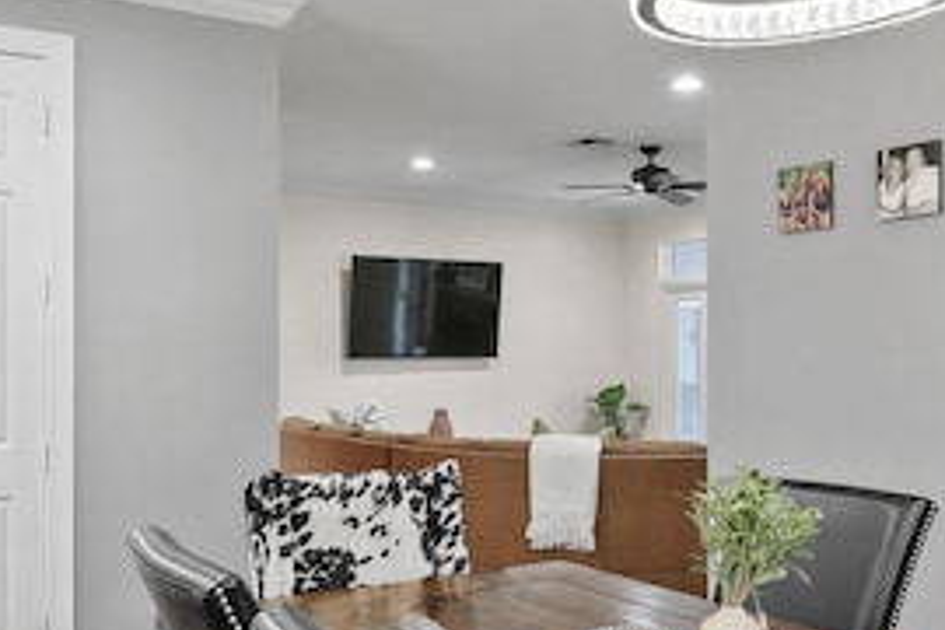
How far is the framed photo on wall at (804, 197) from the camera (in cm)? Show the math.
Endpoints: (804, 163), (804, 234)
Physical span ≈ 23.0 cm
Apparent span = 234 - 163 = 71 px
Focal length ≈ 1090 px
Depth = focal length · physical span / apparent span = 1090 · 23.0 / 71 = 353.1 cm
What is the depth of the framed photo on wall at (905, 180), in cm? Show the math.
Endpoints: (910, 142), (910, 219)
Physical span ≈ 22.3 cm
Apparent span = 219 - 142 = 77 px
Depth = focal length · physical span / apparent span = 1090 · 22.3 / 77 = 315.7 cm
